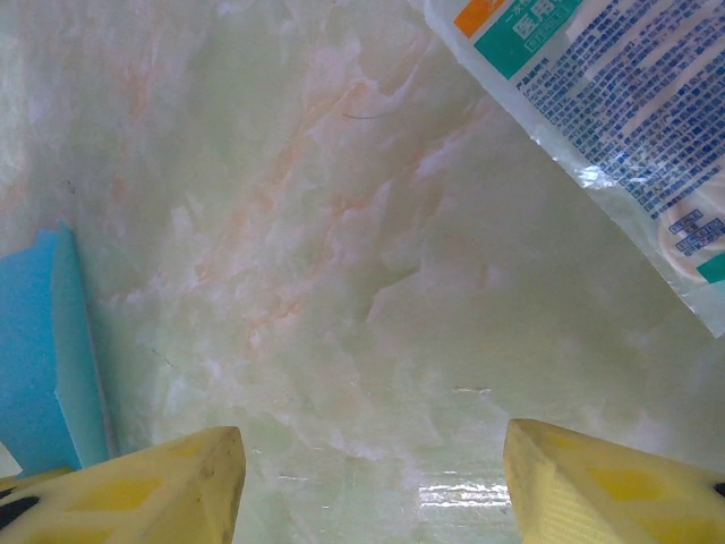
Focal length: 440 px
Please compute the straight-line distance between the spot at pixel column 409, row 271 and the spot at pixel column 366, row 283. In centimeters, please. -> 1.7
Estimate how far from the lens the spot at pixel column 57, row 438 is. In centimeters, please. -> 22.8
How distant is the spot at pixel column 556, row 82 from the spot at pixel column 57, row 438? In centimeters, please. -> 27.5
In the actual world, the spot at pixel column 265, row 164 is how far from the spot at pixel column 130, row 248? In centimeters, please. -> 10.5
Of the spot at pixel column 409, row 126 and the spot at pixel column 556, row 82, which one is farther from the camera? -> spot at pixel column 409, row 126
